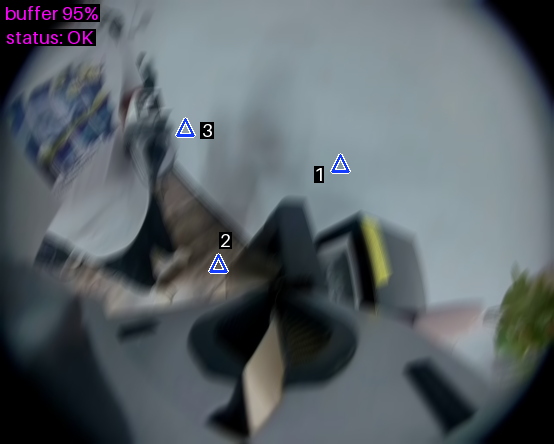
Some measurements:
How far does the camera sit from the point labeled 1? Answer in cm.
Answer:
41.3 cm.
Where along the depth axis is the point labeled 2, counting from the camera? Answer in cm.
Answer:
111.6 cm.
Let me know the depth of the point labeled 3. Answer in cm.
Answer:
69.4 cm.
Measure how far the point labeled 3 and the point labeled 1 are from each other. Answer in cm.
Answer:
103.2 cm.
